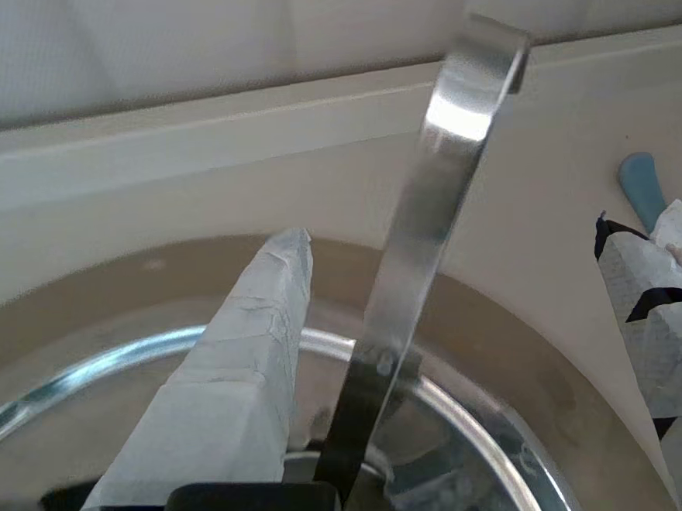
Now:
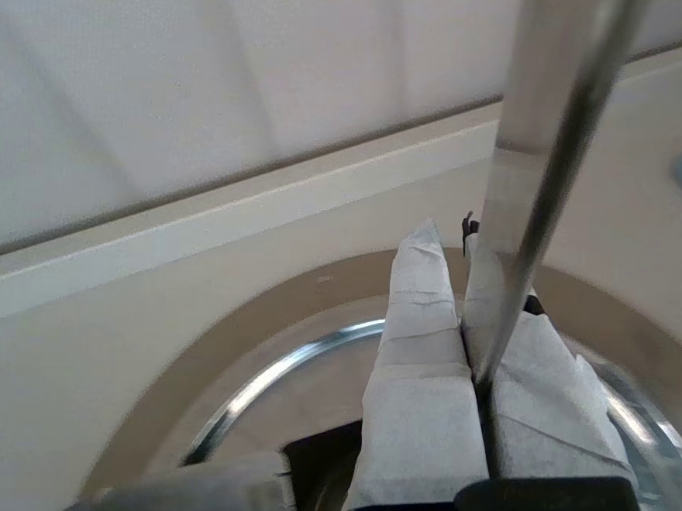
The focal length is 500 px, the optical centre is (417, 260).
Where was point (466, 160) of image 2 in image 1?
[370, 135]
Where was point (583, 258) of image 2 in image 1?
[494, 271]
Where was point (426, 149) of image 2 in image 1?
[315, 114]
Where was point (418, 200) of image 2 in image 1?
[301, 179]
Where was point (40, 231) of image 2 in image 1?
out of view
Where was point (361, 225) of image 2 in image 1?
[223, 203]
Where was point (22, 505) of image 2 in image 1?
out of view
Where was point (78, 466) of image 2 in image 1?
out of view
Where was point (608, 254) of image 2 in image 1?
[526, 268]
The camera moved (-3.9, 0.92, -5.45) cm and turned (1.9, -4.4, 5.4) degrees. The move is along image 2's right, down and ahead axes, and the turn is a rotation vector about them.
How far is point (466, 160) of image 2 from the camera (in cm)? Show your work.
Match in image 1: (370, 135)
Lens distortion: small
Without the rotation = (370, 135) rotated by (-1.9, 4.4, -5.4) degrees = (398, 156)
Parallax in x = 398 - 466 = -68 px
Pixels from centre = 398 - 417 = -19 px
Depth = (focal length · move right - pixels from centre · move ahead) / parallax = (500 · (-3.9) - (-19) · (-5.45)) / (-68) = (-1950 - 103.55) / (-68) = -2053.55 / (-68) = 30.2 cm
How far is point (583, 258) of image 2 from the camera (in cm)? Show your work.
Match in image 1: (494, 271)
Lens distortion: small
Without the rotation = (494, 271) rotated by (-1.9, 4.4, -5.4) degrees = (535, 279)
Parallax in x = 535 - 583 = -48 px
Pixels from centre = 535 - 417 = 118 px
Depth = (focal length · move right - pixels from centre · move ahead) / parallax = (500 · (-3.9) - 118 · (-5.45)) / (-48) = (-1950 - (-643.1)) / (-48) = -1306.9 / (-48) = 27.2 cm
